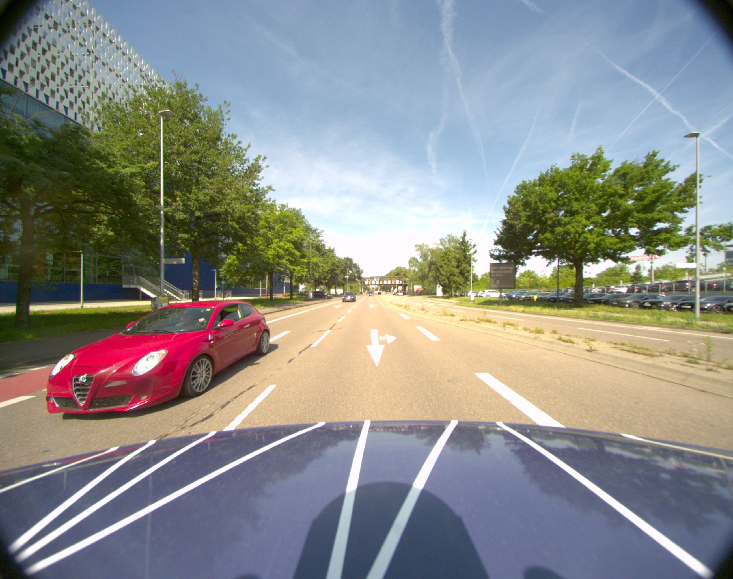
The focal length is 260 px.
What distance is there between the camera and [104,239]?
628 inches

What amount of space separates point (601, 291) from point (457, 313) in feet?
134

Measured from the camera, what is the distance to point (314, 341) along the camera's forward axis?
28.6 ft

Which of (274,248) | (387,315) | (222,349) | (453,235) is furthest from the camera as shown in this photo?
(453,235)

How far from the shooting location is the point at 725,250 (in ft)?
56.6

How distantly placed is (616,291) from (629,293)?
2.81 metres

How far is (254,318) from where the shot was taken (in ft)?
21.0

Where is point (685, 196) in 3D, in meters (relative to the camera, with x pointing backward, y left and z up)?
(-18.66, -23.05, 6.97)

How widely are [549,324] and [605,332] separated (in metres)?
2.38

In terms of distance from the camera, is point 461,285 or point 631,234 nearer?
point 631,234

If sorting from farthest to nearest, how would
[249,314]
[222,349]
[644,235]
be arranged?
[644,235] → [249,314] → [222,349]

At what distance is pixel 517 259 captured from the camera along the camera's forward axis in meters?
27.8

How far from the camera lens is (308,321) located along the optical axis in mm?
14448

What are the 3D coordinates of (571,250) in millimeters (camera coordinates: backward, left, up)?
(-21549, -17044, 3508)

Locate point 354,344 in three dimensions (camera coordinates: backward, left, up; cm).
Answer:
(-808, 41, -164)

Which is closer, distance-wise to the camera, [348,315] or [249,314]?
[249,314]

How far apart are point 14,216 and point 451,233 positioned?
214 feet

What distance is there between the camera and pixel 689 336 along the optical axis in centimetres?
997

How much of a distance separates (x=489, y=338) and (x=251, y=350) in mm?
7211

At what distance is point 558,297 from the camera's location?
28.9 metres

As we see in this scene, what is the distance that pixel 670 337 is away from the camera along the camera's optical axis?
31.7 ft

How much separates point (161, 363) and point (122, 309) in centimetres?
2249

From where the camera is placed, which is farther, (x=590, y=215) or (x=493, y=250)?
(x=493, y=250)
